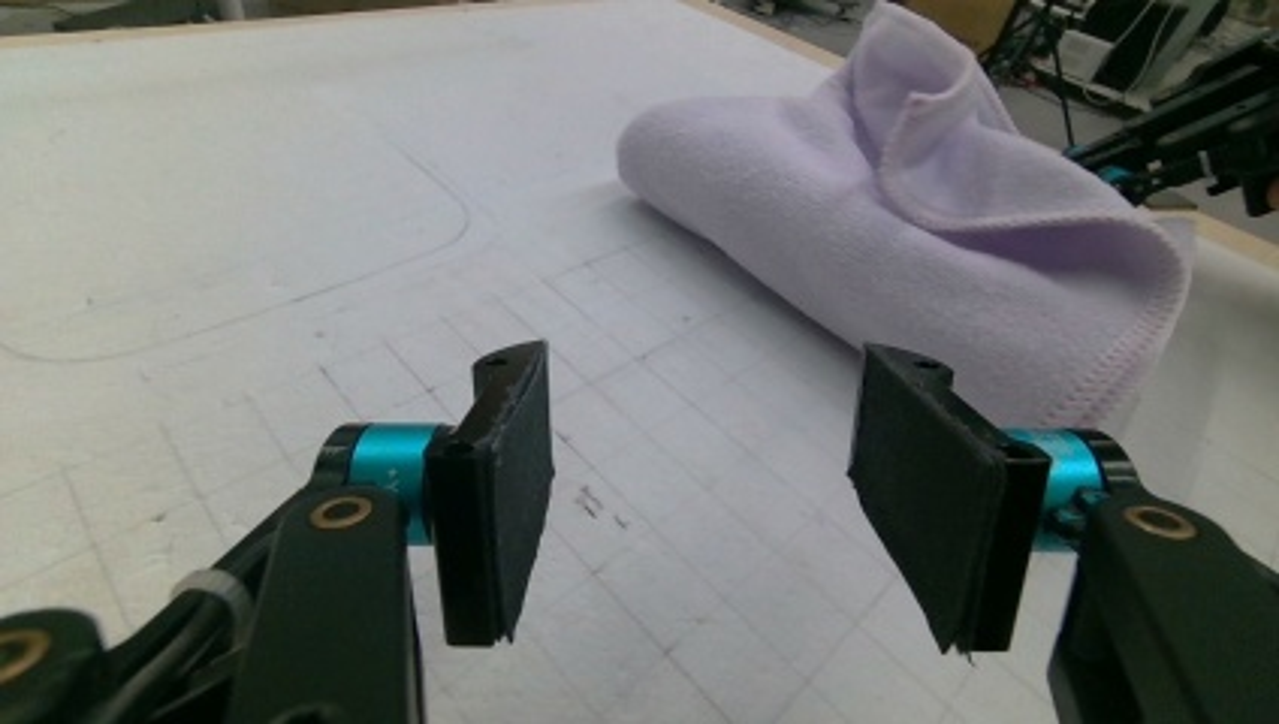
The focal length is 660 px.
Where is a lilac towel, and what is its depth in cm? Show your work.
Position in the image: (924, 230)
Edge pixels: (772, 100), (1150, 366)
Size in pixels = sqrt((1150 - 772)**2 + (366 - 100)**2) = 462 px
Actual size ~ 15.6 cm
Depth = focal length * actual size / size in pixels = 660 * 15.6 / 462 = 22.3 cm
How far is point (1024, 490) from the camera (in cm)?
6.9
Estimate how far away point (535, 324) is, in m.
0.212
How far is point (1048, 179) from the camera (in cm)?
20.0
